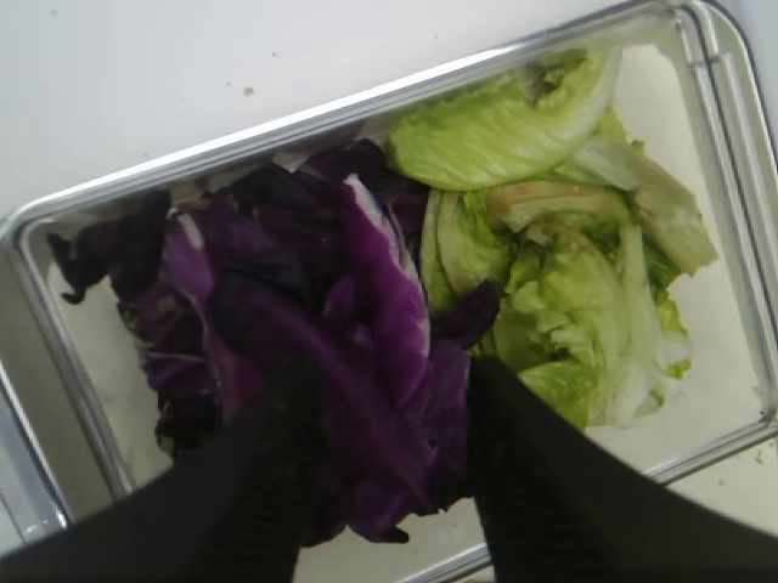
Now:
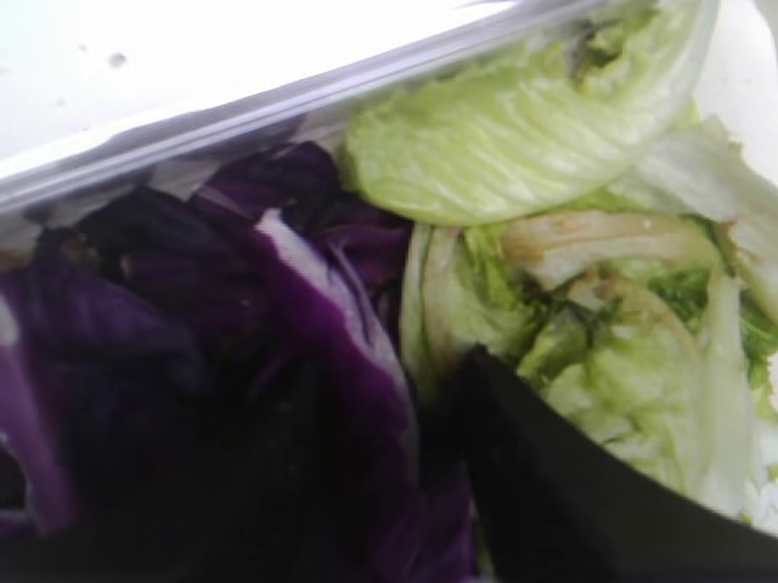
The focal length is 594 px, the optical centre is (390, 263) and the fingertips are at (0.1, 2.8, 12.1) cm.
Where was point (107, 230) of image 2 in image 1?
[247, 190]
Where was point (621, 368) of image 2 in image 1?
[561, 282]
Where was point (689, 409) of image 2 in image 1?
[607, 310]
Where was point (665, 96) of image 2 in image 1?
[587, 111]
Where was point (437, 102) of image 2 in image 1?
[445, 114]
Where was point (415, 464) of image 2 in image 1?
[427, 344]
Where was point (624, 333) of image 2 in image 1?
[562, 258]
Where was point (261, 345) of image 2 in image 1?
[335, 266]
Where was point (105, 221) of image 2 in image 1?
[245, 185]
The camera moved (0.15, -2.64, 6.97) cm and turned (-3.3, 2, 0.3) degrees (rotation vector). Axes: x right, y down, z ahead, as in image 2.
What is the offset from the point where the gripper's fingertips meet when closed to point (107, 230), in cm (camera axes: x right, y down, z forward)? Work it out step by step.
Same point in image 1: (247, 190)
Lens distortion: small
With the camera's turn undone = (247, 190) rotated by (3.3, -2, -0.3) degrees = (223, 155)
Shift in x = 223 - 107 = 116 px
Pixels from centre = 223 - 390 = -167 px
Depth = (focal length · move right - pixels from centre · move ahead) / shift = (594 · 0.15 - (-167) · 6.97) / 116 = (89.1 - (-1163.99)) / 116 = 1253.09 / 116 = 10.8 cm
Right of the camera = (x - centre x) · depth / focal length = (107 - 390) · 10.8 / 594 = -5.1 cm
Down from the camera = (y - centre y) · depth / focal length = (230 - 263) · 10.8 / 594 = -0.6 cm
Offset = (right, down, depth) - fingertips = (-5.1, -0.6, 10.8) - (0.1, 2.8, 12.1) = (-5.2, -3.4, -1.3) cm
Between the fingers? no
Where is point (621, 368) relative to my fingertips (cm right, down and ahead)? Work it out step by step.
Same point in image 1: (561, 282)
Lens distortion: small
With the camera's turn undone = (561, 282) rotated by (3.3, -2, -0.3) degrees = (539, 247)
Shift in y = 247 - 368 = -121 px
Pixels from centre = 247 - 263 = -16 px
Depth = (focal length · move down - pixels from centre · move ahead) / shift = (594 · (-2.64) - (-16) · 6.97) / (-121) = (-1568.16 - (-111.52)) / (-121) = -1456.64 / (-121) = 12.0 cm
Right of the camera = (x - centre x) · depth / focal length = (621 - 390) · 12.0 / 594 = 4.7 cm
Down from the camera = (y - centre y) · depth / focal length = (368 - 263) · 12.0 / 594 = 2.1 cm
Offset = (right, down, depth) - fingertips = (4.7, 2.1, 12.0) - (0.1, 2.8, 12.1) = (4.6, -0.7, -0.1) cm
Between the fingers? maybe
